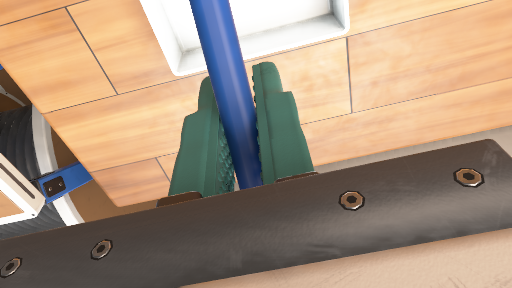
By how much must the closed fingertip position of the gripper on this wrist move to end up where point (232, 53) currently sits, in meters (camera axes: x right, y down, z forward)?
(-0.002, -0.004, -0.043)

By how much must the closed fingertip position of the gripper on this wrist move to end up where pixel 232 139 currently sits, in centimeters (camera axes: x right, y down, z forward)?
(-0.2, 2.5, -3.6)

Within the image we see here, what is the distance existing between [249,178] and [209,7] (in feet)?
0.194

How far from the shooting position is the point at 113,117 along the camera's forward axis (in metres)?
0.469

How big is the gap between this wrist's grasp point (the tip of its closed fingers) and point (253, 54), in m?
0.218

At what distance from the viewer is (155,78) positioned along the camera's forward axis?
433mm

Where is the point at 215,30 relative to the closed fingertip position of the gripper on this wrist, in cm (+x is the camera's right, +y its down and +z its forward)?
(-0.7, -1.1, -4.5)

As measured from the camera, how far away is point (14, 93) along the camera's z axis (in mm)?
1095

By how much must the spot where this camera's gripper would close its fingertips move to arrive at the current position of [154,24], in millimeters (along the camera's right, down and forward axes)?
(-98, -96, 180)

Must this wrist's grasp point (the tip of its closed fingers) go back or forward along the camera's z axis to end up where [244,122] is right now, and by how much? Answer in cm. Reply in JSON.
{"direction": "back", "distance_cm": 3.8}

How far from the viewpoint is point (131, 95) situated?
17.62 inches

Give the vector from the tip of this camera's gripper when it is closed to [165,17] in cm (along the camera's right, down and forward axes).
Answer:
(-9.7, -11.8, 21.8)

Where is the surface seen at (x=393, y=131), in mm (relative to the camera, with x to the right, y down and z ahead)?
(217, -20, 510)

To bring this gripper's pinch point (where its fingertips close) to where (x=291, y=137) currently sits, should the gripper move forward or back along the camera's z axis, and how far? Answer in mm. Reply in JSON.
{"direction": "back", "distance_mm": 53}

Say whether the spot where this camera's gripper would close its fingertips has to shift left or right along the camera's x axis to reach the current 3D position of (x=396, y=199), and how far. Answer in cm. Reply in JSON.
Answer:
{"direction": "right", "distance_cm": 3.1}

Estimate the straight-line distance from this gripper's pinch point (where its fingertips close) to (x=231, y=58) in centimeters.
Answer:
4.3

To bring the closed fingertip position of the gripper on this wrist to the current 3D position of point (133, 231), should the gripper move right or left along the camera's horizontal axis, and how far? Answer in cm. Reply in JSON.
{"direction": "left", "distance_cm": 1.9}

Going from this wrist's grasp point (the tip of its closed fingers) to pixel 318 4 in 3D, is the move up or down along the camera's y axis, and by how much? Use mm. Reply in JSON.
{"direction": "up", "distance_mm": 137}
